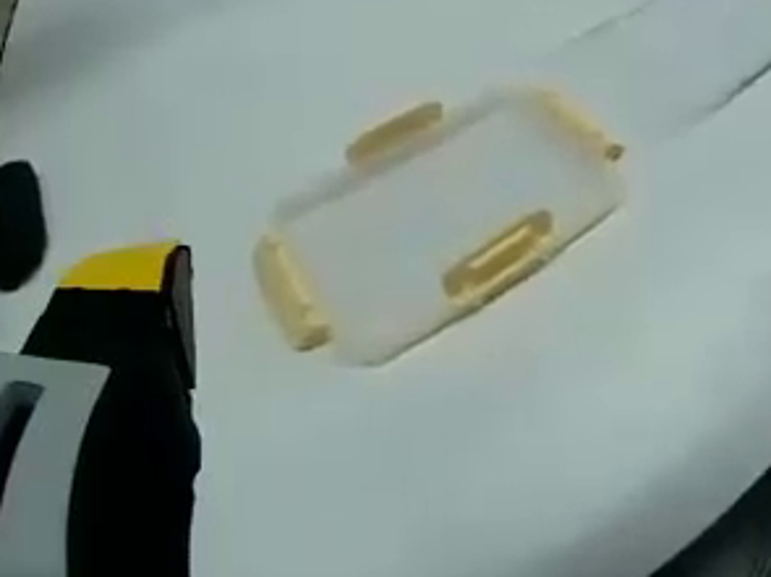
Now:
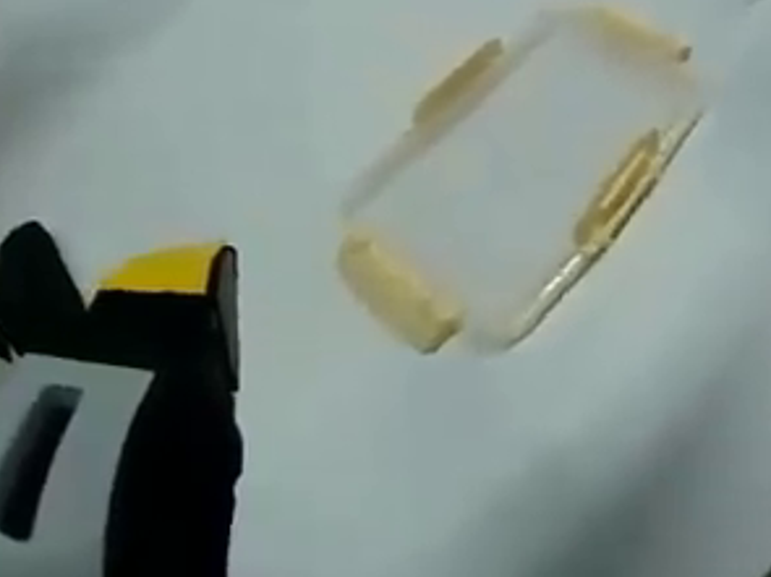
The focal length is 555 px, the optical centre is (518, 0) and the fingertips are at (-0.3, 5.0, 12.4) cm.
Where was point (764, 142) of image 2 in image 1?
[665, 248]
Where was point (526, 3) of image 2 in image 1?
[484, 78]
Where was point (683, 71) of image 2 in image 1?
[610, 167]
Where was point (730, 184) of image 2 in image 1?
[617, 279]
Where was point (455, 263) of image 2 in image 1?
[344, 284]
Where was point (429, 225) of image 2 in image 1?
[336, 247]
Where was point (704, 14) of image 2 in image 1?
[650, 118]
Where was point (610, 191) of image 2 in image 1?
[483, 255]
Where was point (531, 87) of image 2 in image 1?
[467, 153]
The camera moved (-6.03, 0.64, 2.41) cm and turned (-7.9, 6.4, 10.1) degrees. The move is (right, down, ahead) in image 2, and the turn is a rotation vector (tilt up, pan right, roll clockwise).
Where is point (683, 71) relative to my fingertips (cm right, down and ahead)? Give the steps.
Match in image 1: (610, 167)
Lens distortion: small
Without the rotation = (610, 167) rotated by (7.9, -6.4, -10.1) degrees = (566, 73)
Parallax in x = 566 - 683 = -117 px
Pixels from centre = 566 - 518 = 48 px
Depth = (focal length * move right - pixels from centre * move ahead) / parallax = (555 * (-6.03) - 48 * 2.41) / (-117) = (-3346.65 - 115.68) / (-117) = -3462.33 / (-117) = 29.6 cm
Right of the camera ≈ 9.2 cm
Down from the camera ≈ 4.0 cm
From the fingertips = (right, down, depth) - fingertips = (9.2, 4.0, 29.6) - (-0.3, 5.0, 12.4) = (9.5, -1.0, 17.2) cm
Between the fingers? no
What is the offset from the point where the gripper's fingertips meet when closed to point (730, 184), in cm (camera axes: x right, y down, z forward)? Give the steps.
Match in image 1: (617, 279)
Lens distortion: large, but it mostly cancels out here
Without the rotation = (617, 279) rotated by (7.9, -6.4, -10.1) degrees = (588, 171)
Parallax in x = 588 - 730 = -142 px
Pixels from centre = 588 - 518 = 70 px
Depth = (focal length * move right - pixels from centre * move ahead) / parallax = (555 * (-6.03) - 70 * 2.41) / (-142) = (-3346.65 - 168.7) / (-142) = -3515.35 / (-142) = 24.8 cm
Right of the camera ≈ 10.4 cm
Down from the camera ≈ 9.1 cm
From the fingertips = (right, down, depth) - fingertips = (10.4, 9.1, 24.8) - (-0.3, 5.0, 12.4) = (10.7, 4.1, 12.4) cm
Between the fingers? no
